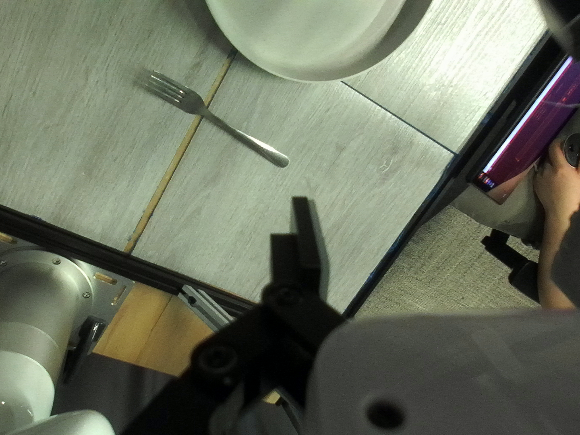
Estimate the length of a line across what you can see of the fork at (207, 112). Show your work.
True size ≈ 17.8 cm
Opposite edges: (148, 77), (288, 159)
Size in the image = √((288 - 148)² + (159 - 77)²) = 162 px
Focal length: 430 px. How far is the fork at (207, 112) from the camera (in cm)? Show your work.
Depth = focal length × true size / size in the image = 430 × 17.8 / 162 = 47.2 cm
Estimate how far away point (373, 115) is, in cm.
50.9
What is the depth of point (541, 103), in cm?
53.3
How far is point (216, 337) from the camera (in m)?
0.100
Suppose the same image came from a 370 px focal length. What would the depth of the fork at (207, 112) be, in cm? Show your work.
Depth = focal length × true size / size in the image = 370 × 17.8 / 162 = 40.7 cm
